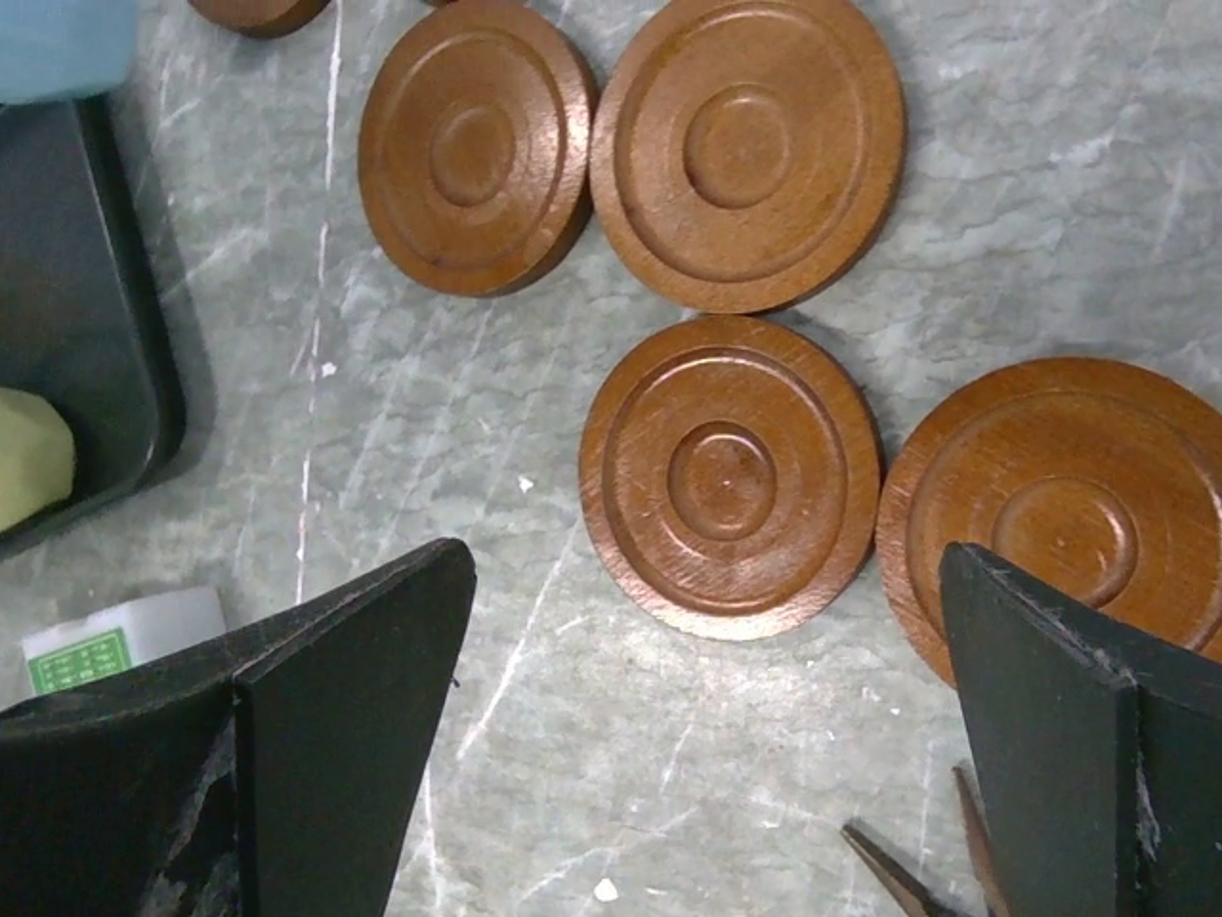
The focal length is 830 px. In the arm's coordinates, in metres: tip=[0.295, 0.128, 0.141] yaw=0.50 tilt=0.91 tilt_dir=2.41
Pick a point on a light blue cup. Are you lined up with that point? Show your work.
Light blue cup: pixel (39, 56)
Where the gripper would land if lowered vertically: (874, 503)
Gap right in the image ≈ -0.260 m
Gap up in the image ≈ 0.146 m
Image right, in the arm's axes = (cos(yaw), sin(yaw)) = (cos(0.50), sin(0.50)) = (0.878, 0.479)
Image up, in the arm's axes = (-sin(yaw), cos(yaw)) = (-0.479, 0.878)
Move = gap right × image right + gap up × image up = -0.260 × (0.878, 0.479) + 0.146 × (-0.479, 0.878) = (-0.298, 0.004) m
Target = tip + move = (0.295, 0.128) + (-0.298, 0.004) = (-0.003, 0.132) m
Length of the move = √((-0.298)² + 0.004²) = 0.298 m
Lined up (within 0.02 m)? 0.298 ≥ 0.02, so no
